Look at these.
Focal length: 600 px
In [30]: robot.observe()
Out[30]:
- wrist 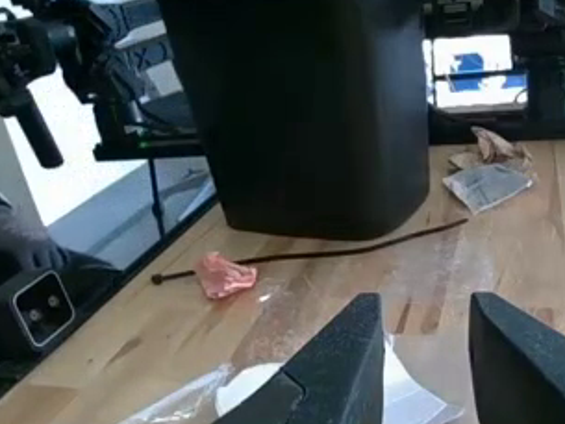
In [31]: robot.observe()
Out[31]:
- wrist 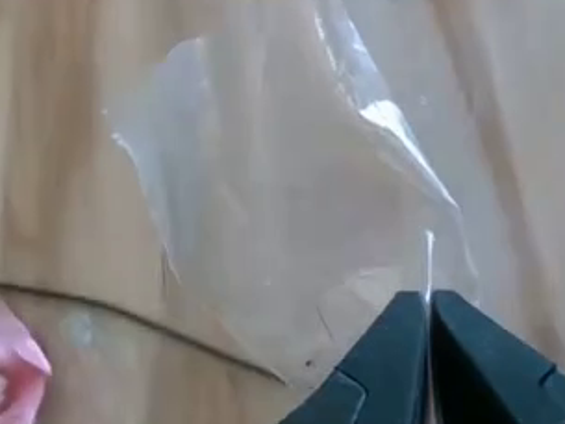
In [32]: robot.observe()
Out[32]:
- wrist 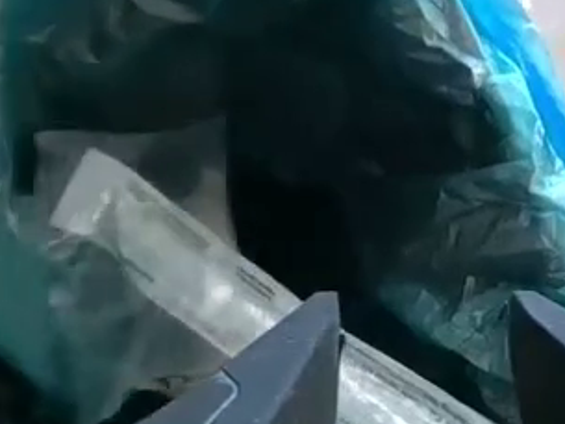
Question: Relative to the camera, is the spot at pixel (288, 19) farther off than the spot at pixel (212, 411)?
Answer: yes

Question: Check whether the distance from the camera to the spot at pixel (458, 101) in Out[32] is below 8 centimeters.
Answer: no

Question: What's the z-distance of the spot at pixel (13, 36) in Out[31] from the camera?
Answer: approximately 23.9 centimeters

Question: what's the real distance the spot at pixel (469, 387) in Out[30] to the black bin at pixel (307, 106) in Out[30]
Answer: approximately 25.3 centimeters

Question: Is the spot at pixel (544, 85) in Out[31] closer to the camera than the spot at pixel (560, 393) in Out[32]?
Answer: no

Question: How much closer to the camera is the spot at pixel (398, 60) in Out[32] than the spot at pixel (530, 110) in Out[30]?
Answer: 51.4 centimeters

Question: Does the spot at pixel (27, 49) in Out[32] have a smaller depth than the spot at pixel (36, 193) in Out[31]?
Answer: yes

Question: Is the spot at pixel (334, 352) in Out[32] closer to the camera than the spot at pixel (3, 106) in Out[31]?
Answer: yes

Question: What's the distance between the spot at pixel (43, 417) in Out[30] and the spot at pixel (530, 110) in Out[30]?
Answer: approximately 58.4 centimeters

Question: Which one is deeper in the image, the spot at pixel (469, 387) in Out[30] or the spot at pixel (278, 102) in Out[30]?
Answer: the spot at pixel (278, 102) in Out[30]

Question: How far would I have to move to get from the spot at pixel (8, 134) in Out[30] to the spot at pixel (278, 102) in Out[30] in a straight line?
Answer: approximately 262.7 centimeters

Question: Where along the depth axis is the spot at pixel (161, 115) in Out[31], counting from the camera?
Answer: approximately 22.4 centimeters

